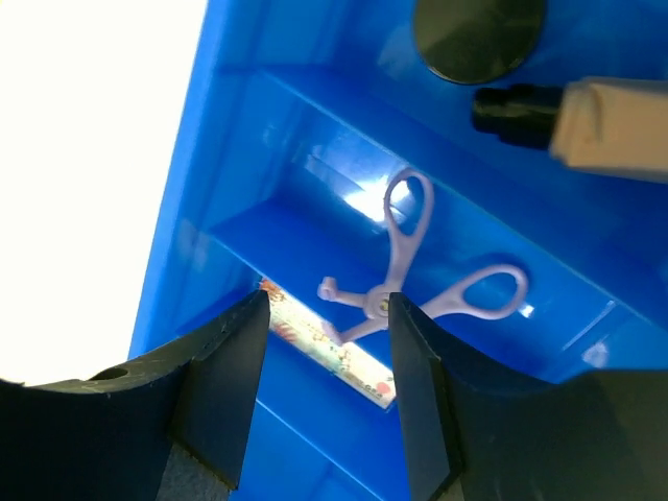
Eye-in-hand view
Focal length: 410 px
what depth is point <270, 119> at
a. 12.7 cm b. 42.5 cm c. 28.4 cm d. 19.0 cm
d
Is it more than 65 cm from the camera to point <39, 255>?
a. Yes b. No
b
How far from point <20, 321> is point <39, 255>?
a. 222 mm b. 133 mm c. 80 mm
b
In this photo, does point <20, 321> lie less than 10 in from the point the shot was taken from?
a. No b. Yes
a
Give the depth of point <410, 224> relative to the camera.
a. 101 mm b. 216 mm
b
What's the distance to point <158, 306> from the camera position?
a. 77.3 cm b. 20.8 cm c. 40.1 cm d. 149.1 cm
b
